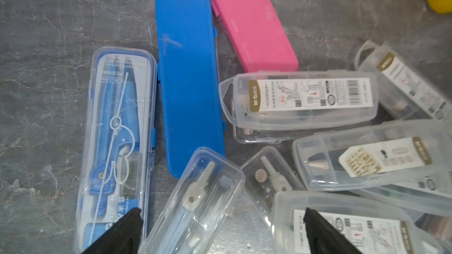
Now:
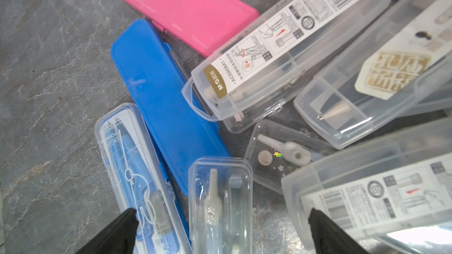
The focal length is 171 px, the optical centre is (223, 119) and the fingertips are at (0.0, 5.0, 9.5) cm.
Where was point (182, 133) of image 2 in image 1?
[194, 116]
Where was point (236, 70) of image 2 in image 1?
[273, 98]
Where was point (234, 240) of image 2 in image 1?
[197, 229]
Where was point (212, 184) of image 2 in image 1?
[205, 174]
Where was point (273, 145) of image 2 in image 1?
[270, 170]
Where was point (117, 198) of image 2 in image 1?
[86, 141]
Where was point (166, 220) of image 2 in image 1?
[136, 186]
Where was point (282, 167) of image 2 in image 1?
[269, 190]
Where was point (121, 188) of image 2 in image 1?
[97, 132]
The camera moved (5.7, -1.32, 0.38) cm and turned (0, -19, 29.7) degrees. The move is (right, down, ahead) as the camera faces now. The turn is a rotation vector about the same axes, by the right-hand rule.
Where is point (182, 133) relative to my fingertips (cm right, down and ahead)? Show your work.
In image 1: (194, 116)
Lens distortion: small
Without the rotation = (194, 116) rotated by (0, 19, -29.7) degrees = (251, 116)
Parallax in x = 251 - 182 = 69 px
Pixels from centre = 251 - 223 = 28 px
Depth = (focal length * move right - pixels from centre * move ahead) / parallax = (171 * 5.7 - 28 * 0.38) / 69 = (974.7 - 10.64) / 69 = 964.06 / 69 = 14.0 cm
Right of the camera = (x - centre x) * depth / focal length = (182 - 223) * 14.0 / 171 = -3.4 cm
Down from the camera = (y - centre y) * depth / focal length = (133 - 119) * 14.0 / 171 = 1.1 cm
Offset = (right, down, depth) - fingertips = (-3.4, 1.1, 14.0) - (0.0, 5.0, 9.5) = (-3.4, -3.9, 4.5) cm
Is that point where the fingertips would close? no
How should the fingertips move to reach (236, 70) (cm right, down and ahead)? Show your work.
In image 1: (273, 98)
Lens distortion: small
Without the rotation = (273, 98) rotated by (0, 19, -29.7) degrees = (320, 53)
Parallax in x = 320 - 236 = 84 px
Pixels from centre = 320 - 223 = 97 px
Depth = (focal length * move right - pixels from centre * move ahead) / parallax = (171 * 5.7 - 97 * 0.38) / 84 = (974.7 - 36.86) / 84 = 937.84 / 84 = 11.2 cm
Right of the camera ≈ 0.9 cm
Down from the camera ≈ -3.0 cm
Offset = (right, down, depth) - fingertips = (0.9, -3.0, 11.2) - (0.0, 5.0, 9.5) = (0.9, -8.0, 1.7) cm
Is that point where the fingertips would close? no
